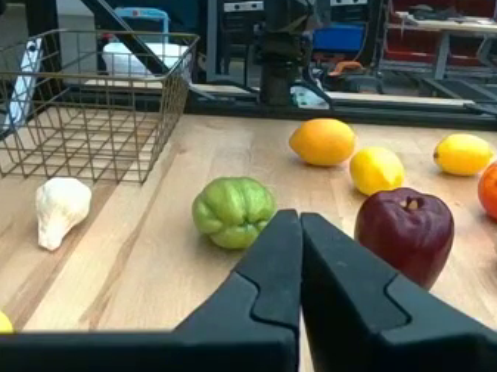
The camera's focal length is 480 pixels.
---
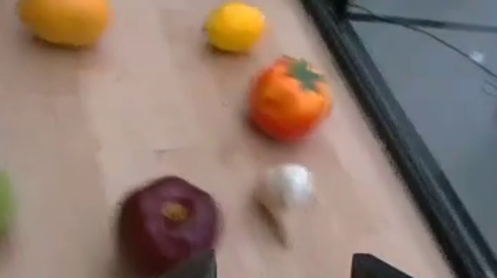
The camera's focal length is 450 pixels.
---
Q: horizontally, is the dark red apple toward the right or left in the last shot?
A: left
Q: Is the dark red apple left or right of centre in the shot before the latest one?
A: right
